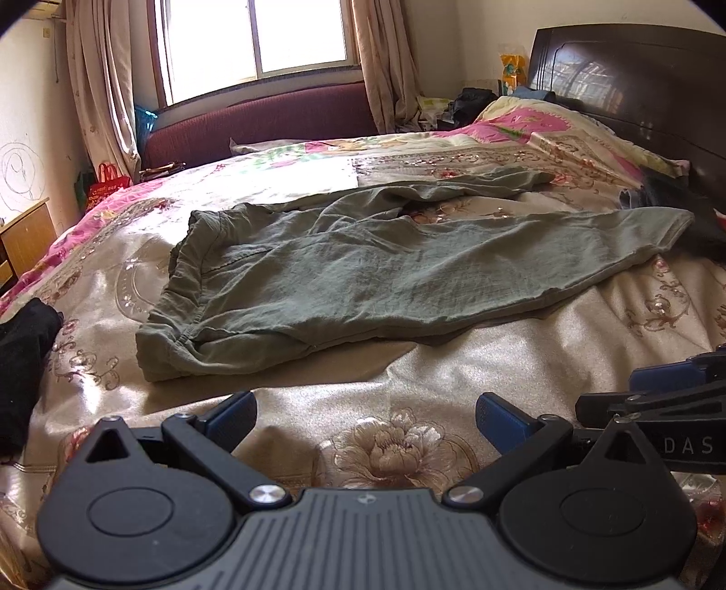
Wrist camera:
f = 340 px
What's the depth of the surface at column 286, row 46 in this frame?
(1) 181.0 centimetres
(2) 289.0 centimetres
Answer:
(1) 181.0 centimetres
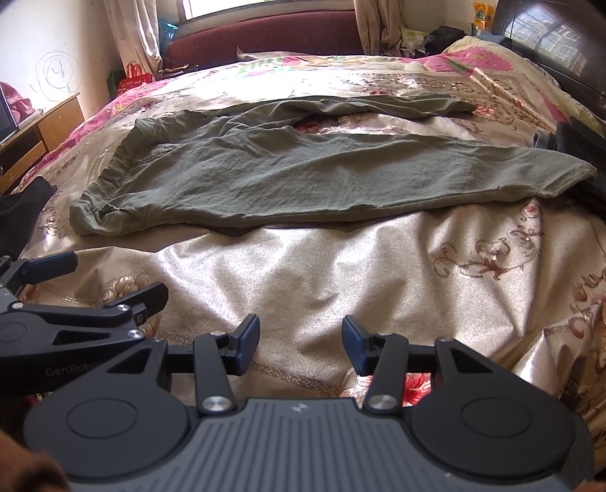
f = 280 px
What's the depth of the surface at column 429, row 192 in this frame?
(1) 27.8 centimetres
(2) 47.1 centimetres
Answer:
(1) 27.8 centimetres
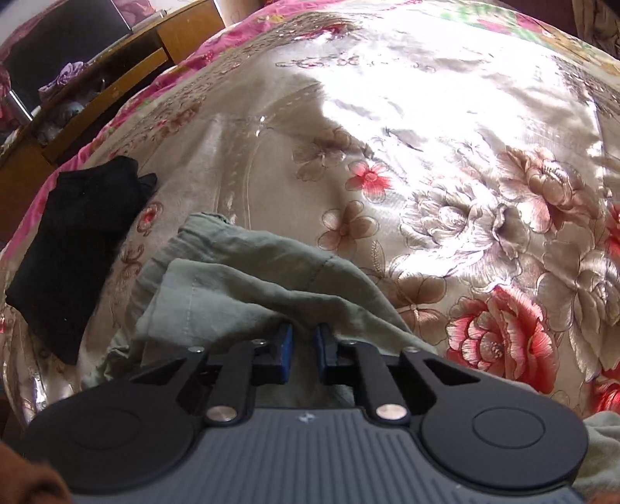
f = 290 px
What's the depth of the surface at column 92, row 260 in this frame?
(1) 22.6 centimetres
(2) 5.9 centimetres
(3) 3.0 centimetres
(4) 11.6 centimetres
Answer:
(1) 22.6 centimetres
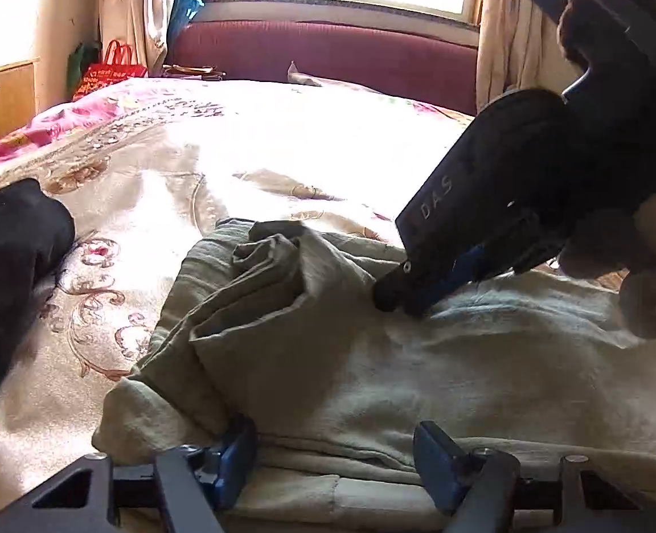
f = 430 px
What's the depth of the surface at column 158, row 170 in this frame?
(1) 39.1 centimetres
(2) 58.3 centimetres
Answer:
(1) 39.1 centimetres
